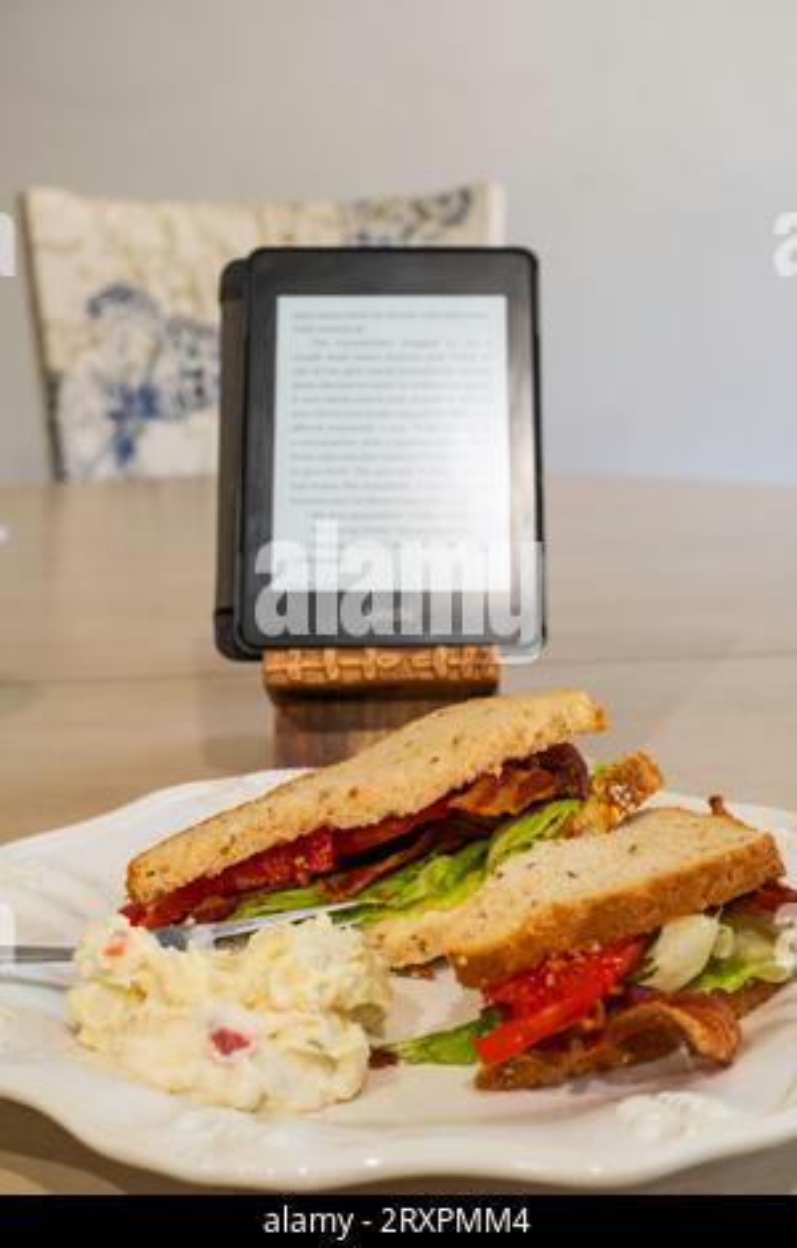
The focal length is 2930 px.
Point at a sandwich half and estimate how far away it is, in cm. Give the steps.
Pixel: (402, 824)
Endpoints: (126, 909), (641, 755)
Span in the image = √((641 - 126)² + (909 - 755)²) = 538 px
True span ≈ 12.7 cm
Distance = focal length × true span / span in the image = 2930 × 12.7 / 538 = 69.2 cm
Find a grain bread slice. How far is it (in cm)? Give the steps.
Pixel: (373, 781)
Endpoints: (128, 877), (591, 702)
Span in the image = √((591 - 128)² + (877 - 702)²) = 495 px
True span ≈ 11.7 cm
Distance = focal length × true span / span in the image = 2930 × 11.7 / 495 = 69.3 cm
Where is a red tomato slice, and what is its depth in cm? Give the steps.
Pixel: (553, 997)
Endpoints: (476, 1047), (641, 941)
Span in the image = √((641 - 476)² + (1047 - 941)²) = 196 px
True span ≈ 3.9 cm
Distance = focal length × true span / span in the image = 2930 × 3.9 / 196 = 58.3 cm
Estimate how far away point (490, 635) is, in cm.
81.0
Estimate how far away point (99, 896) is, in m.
0.68
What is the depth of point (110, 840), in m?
0.71
